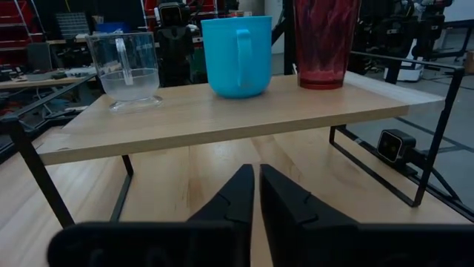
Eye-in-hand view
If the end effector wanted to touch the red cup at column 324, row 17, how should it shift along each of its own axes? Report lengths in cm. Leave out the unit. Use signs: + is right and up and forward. (+9.4, +9.2, +22.7)
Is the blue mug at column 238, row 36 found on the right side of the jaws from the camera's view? No.
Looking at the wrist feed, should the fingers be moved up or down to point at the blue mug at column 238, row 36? up
